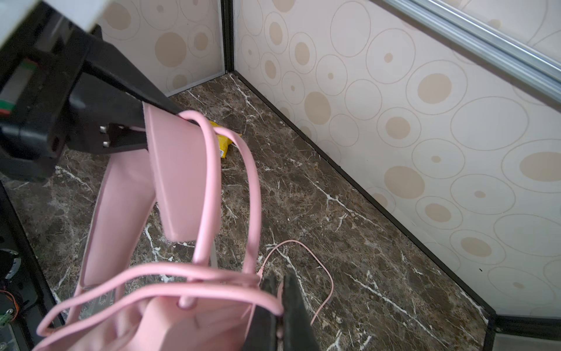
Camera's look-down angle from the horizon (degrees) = 58
